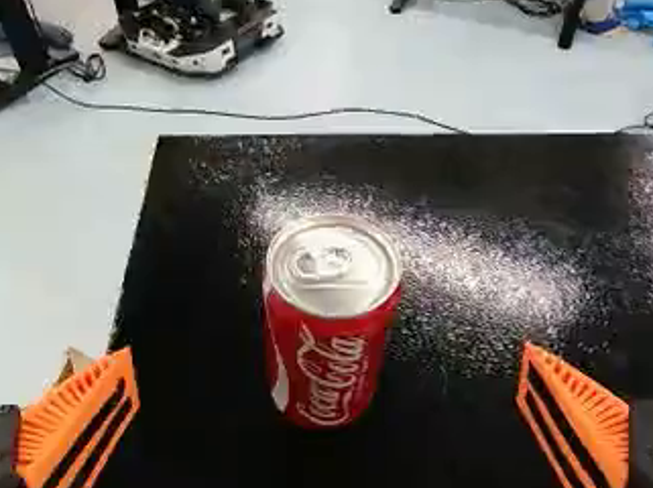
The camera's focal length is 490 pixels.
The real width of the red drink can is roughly 5.3 cm.
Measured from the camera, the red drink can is 19.6 cm away.
